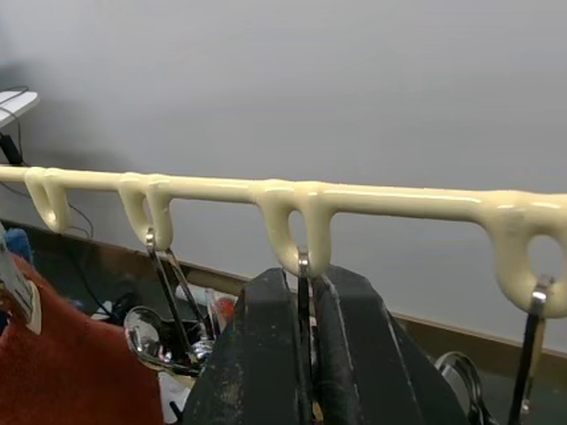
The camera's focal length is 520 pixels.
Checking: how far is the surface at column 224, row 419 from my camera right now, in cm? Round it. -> 6
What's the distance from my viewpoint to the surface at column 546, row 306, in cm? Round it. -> 10
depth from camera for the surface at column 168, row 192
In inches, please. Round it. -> 5
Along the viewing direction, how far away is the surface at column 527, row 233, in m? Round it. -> 0.09
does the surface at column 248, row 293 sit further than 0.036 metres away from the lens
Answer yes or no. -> Yes.
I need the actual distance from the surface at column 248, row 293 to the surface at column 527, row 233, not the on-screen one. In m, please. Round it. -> 0.05
